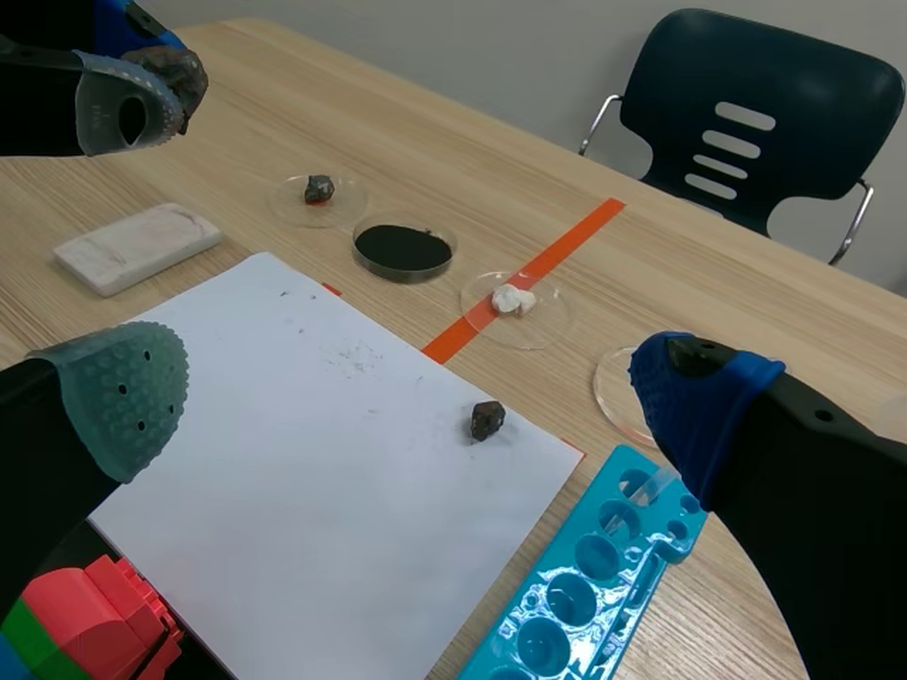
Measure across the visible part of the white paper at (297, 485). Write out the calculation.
True size ≈ 21.7 cm
Opposite edges: (199, 637), (394, 336)
Size in the image = √((394 - 199)² + (637 - 336)²) = 359 px
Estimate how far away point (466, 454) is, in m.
0.344
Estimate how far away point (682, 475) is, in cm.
10.3
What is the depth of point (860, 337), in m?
0.483
